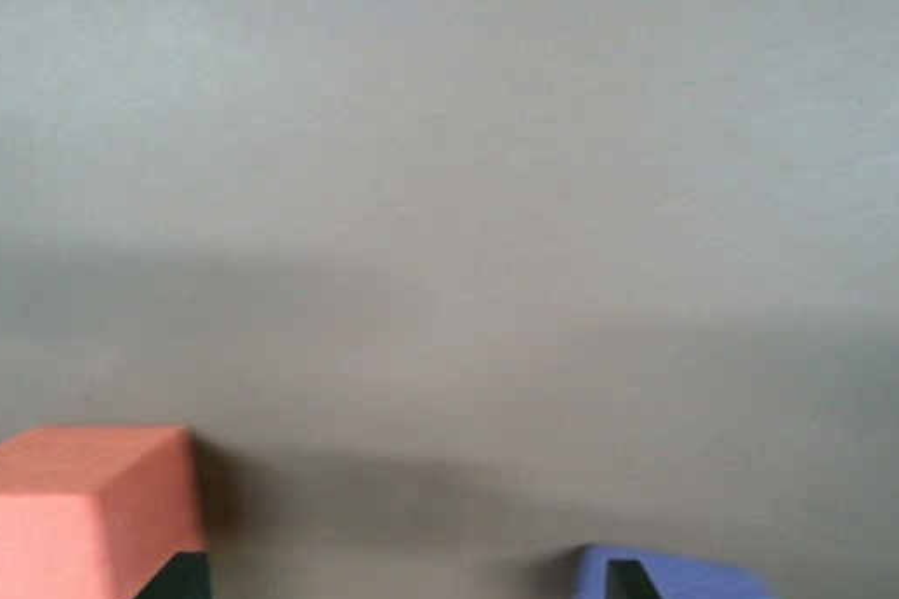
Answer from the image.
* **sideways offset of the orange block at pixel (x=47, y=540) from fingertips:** Left: 10.8 centimeters.
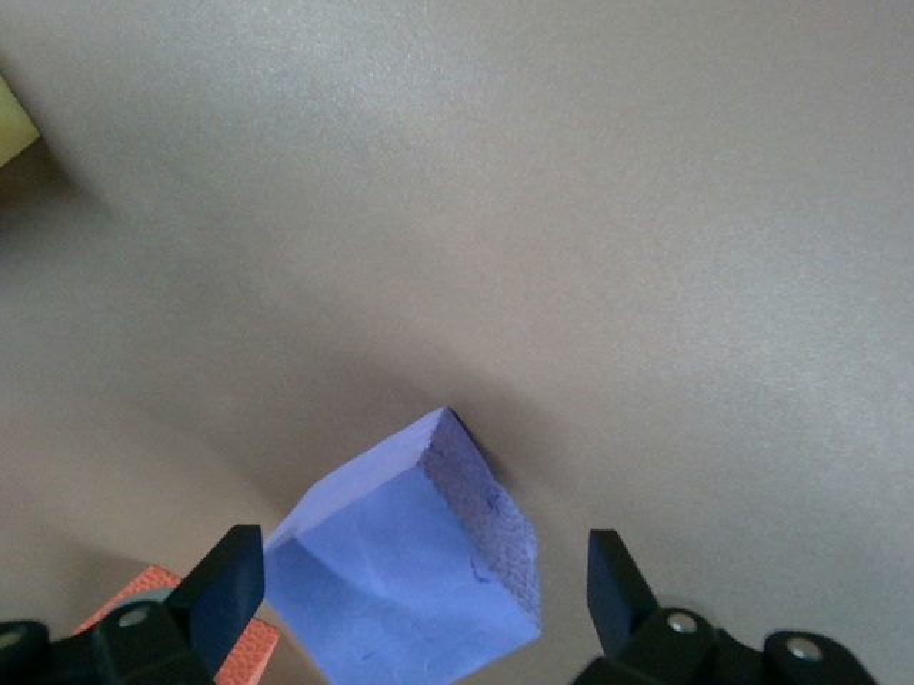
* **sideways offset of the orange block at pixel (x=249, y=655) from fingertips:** Left: 6.9 centimeters.
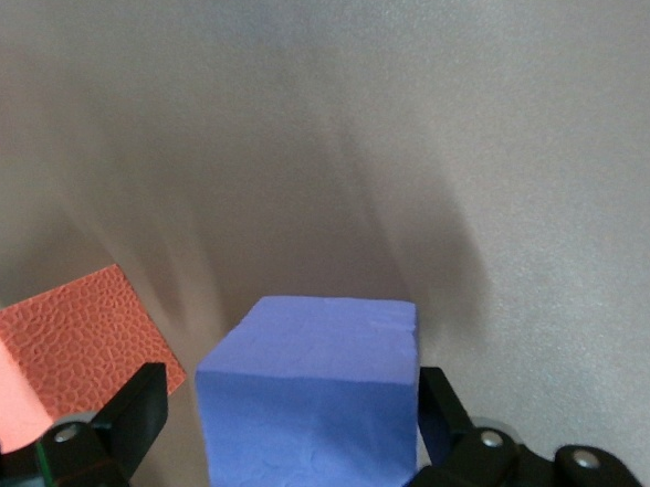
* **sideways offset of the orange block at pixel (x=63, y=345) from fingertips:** Left: 7.9 centimeters.
